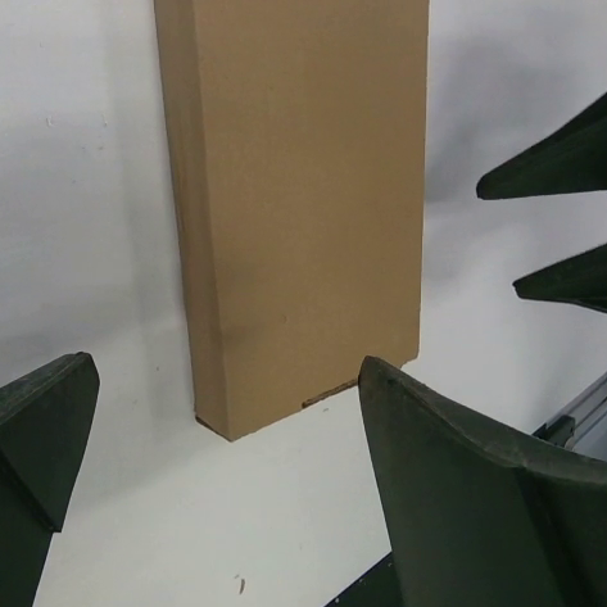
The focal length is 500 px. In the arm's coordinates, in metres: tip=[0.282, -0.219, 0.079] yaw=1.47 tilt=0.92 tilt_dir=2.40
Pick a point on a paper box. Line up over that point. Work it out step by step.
Paper box: pixel (300, 213)
Where the gripper would land: (123, 318)
Gap right in the picture ≈ 0.067 m
Gap up in the picture ≈ 0.043 m
Picture right, in the arm's axes = (cos(yaw), sin(yaw)) = (cos(1.47), sin(1.47)) = (0.101, 0.995)
Picture up, in the arm's axes = (-sin(yaw), cos(yaw)) = (-0.995, 0.101)
Move = gap right * picture right + gap up * picture up = 0.067 * (0.101, 0.995) + 0.043 * (-0.995, 0.101) = (-0.036, 0.071) m
Target = tip + move = (0.282, -0.219) + (-0.036, 0.071) = (0.246, -0.148) m
Distance to move = sqrt((-0.036)^2 + 0.071^2) = 0.080 m
Lined up before the move (within 0.02 m)? 0.080 >= 0.02, so no
